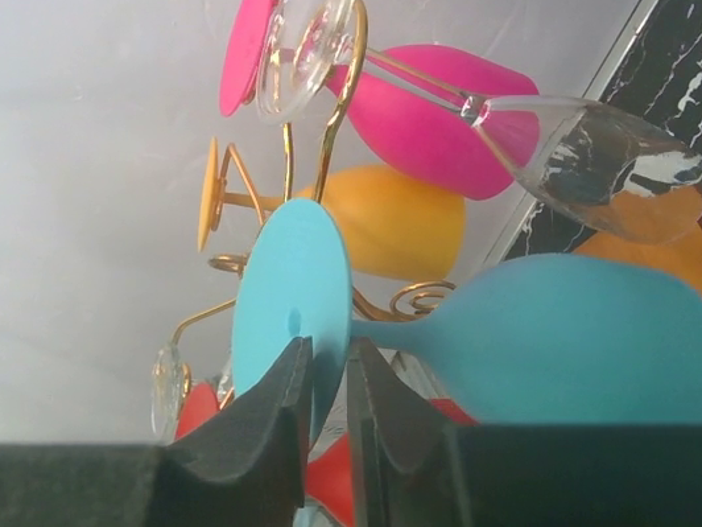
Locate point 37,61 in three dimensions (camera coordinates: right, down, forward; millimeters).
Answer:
(-239, -154, 430)

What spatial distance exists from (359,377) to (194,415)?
14.7 centimetres

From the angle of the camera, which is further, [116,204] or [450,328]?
[116,204]

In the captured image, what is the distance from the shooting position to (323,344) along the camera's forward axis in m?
0.14

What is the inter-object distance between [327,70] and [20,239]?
42.5 cm

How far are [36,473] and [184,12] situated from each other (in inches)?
18.61

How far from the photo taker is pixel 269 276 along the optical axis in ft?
0.60

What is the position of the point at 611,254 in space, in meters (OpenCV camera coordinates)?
(0.205, -0.007, 0.454)

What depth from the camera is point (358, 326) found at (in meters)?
0.16

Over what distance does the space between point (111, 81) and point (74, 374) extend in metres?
0.32

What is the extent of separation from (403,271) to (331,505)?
0.17 m

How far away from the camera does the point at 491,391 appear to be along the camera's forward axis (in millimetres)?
186

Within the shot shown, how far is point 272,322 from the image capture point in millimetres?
177

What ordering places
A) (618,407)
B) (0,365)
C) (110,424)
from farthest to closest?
(110,424), (0,365), (618,407)

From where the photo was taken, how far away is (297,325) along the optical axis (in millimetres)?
164

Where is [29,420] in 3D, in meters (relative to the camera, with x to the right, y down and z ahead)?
(-0.355, 0.174, 0.617)

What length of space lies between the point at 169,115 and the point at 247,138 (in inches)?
2.74

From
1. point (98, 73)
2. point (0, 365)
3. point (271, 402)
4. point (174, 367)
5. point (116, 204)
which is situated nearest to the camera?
point (271, 402)

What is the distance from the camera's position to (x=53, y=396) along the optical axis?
0.61 m

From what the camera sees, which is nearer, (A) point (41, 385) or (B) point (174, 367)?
(B) point (174, 367)

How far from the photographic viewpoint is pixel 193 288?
23.13 inches

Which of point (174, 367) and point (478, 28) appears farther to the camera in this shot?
point (478, 28)

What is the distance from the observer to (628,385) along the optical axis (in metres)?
0.19
